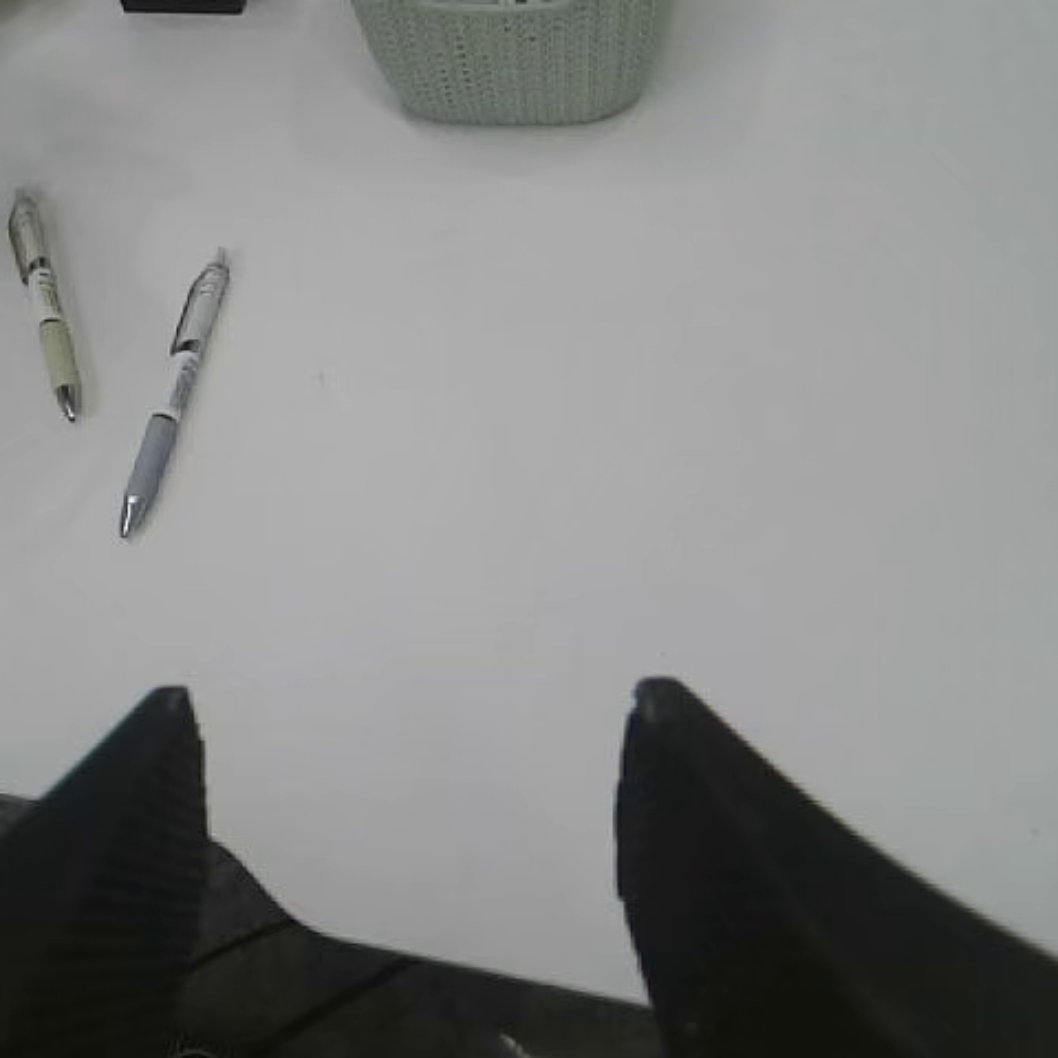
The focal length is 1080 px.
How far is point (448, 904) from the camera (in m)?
0.357
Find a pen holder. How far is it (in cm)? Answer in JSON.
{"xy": [461, 60], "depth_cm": 48.2}
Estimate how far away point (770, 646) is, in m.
0.380
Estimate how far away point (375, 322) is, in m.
0.478
